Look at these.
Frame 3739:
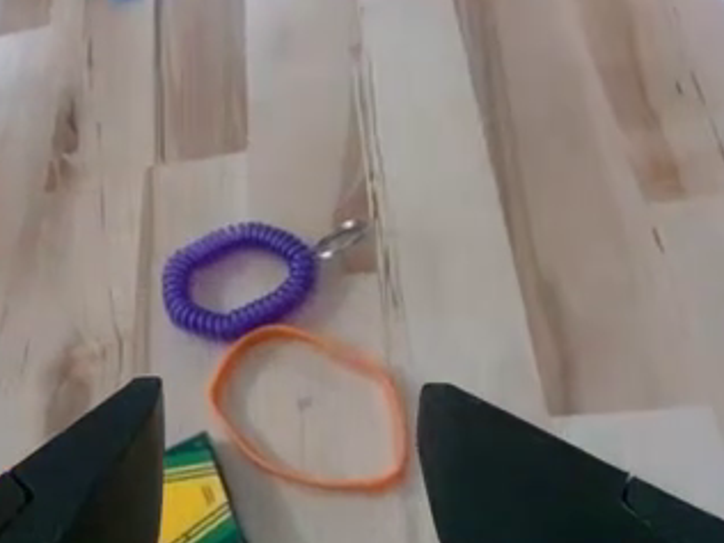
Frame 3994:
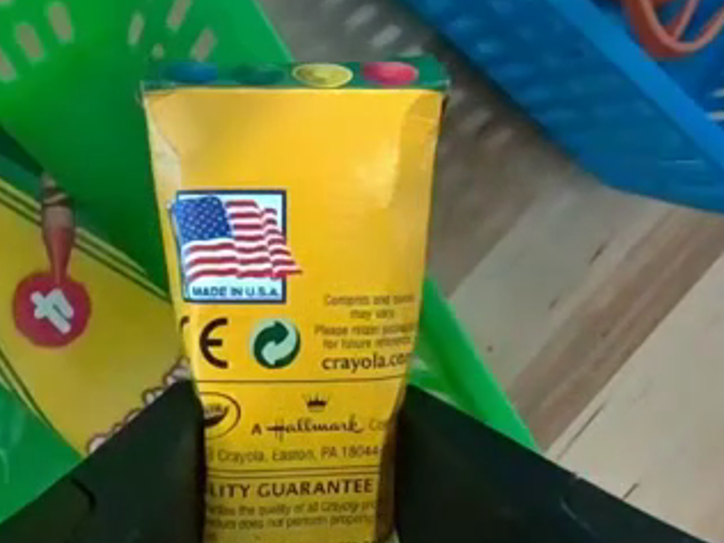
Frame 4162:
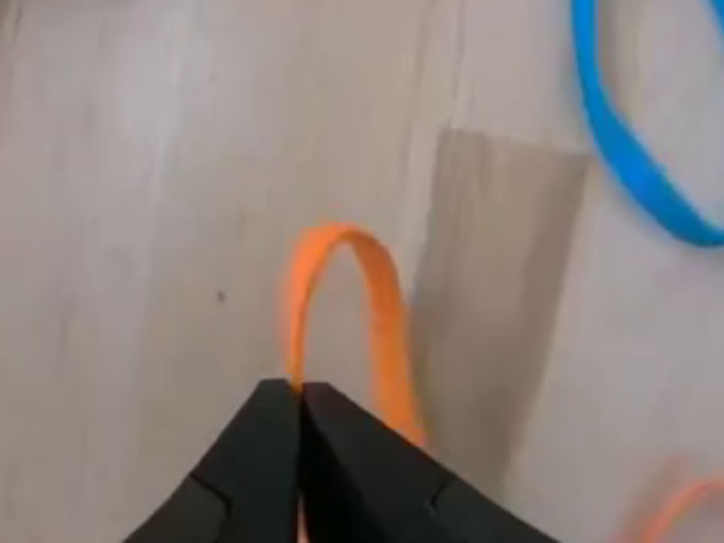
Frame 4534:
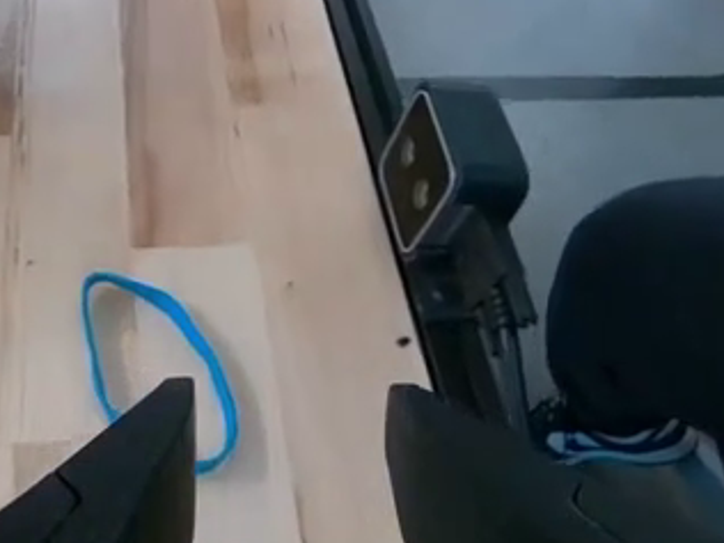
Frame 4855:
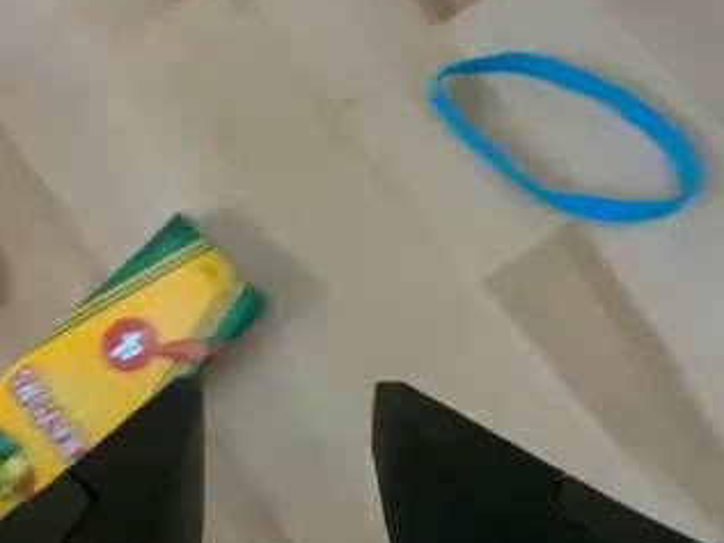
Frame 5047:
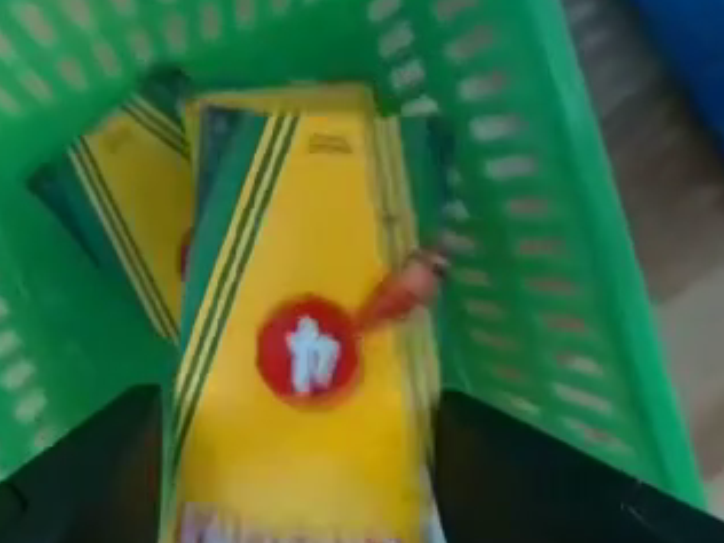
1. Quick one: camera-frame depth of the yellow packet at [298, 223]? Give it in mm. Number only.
94
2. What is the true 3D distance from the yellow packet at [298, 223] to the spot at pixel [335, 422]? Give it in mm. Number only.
25
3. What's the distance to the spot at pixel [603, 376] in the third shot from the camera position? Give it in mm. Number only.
154
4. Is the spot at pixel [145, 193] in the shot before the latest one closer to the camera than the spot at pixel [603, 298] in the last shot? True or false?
false
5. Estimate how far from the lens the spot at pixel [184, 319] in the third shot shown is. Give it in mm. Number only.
132
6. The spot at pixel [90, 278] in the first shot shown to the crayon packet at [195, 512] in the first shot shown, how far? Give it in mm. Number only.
106
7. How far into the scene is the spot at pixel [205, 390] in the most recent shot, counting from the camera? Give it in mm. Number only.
90
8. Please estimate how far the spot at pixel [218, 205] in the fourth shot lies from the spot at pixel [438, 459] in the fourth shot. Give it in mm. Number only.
203
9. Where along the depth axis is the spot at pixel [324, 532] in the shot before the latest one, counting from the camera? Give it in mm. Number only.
195
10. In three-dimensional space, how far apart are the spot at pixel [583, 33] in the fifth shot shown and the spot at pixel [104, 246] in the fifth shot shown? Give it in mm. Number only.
156
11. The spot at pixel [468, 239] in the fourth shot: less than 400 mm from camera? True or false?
true
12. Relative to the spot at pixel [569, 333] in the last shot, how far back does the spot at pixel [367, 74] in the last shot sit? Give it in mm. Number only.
30
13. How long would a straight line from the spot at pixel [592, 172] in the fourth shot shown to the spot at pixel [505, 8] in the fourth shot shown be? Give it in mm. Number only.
536
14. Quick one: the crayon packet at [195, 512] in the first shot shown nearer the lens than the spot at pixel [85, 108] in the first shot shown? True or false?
true
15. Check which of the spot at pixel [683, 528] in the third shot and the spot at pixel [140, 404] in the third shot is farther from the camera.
spot at pixel [683, 528] in the third shot
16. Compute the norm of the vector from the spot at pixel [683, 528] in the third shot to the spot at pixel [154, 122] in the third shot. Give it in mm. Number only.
129
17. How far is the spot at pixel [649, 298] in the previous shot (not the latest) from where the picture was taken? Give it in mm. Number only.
218
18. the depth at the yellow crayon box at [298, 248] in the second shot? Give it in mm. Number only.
84
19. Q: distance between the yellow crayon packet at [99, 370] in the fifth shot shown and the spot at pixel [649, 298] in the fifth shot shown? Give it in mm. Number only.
150
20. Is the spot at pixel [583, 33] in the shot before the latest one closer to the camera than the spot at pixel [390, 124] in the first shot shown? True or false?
true
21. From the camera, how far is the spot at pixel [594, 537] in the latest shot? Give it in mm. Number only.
68
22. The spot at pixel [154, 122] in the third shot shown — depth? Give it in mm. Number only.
134
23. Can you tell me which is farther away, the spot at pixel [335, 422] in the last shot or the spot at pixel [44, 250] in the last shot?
spot at pixel [44, 250] in the last shot
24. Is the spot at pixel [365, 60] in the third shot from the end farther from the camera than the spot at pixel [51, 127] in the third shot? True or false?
true
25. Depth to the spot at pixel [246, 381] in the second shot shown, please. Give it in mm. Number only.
85
